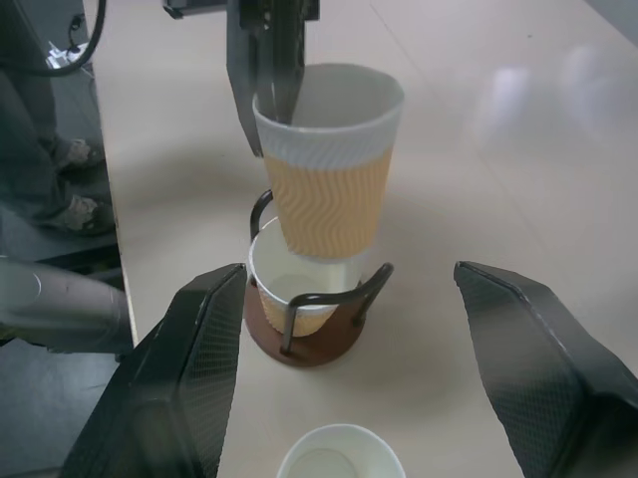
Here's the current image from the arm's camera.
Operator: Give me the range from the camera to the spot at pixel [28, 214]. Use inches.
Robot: 39.6
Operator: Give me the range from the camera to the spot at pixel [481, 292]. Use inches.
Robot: 3.5
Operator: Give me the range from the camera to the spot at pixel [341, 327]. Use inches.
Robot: 12.5
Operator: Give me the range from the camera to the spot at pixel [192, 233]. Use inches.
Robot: 13.9
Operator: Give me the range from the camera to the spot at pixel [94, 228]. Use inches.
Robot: 44.4
